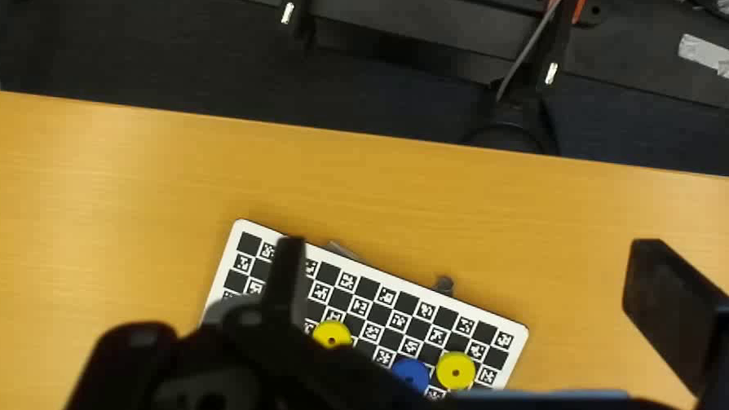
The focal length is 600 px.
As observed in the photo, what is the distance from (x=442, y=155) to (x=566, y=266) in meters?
0.161

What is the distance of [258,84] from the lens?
1531mm

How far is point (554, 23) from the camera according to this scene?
523 millimetres

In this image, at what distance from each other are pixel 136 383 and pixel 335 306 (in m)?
0.489

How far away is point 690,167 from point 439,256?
45.85 inches

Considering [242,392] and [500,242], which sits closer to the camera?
[242,392]

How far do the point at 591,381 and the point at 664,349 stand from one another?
50.2 centimetres

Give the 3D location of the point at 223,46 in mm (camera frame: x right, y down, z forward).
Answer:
(-363, -409, 1521)

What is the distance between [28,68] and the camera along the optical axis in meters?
1.550

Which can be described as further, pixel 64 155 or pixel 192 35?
pixel 192 35

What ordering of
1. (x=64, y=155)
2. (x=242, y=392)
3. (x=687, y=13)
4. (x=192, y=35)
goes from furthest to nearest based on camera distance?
(x=192, y=35) → (x=64, y=155) → (x=687, y=13) → (x=242, y=392)

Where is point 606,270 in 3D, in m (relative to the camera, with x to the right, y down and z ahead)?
(0.233, 0.062, 0.584)

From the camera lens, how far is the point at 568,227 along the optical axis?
57.9cm

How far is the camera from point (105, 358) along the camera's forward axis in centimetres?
10.2

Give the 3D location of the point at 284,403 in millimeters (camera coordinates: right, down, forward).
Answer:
(-13, 32, 98)

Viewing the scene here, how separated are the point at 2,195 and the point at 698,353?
63.6cm

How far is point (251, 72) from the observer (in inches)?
60.14

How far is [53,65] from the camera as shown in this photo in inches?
60.89

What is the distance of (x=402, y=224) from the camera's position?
584 mm

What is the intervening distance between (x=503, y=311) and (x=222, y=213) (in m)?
0.292

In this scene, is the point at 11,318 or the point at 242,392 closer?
the point at 242,392

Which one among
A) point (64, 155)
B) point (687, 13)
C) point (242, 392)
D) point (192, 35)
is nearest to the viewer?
point (242, 392)

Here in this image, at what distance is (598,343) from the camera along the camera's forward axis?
59.4 centimetres
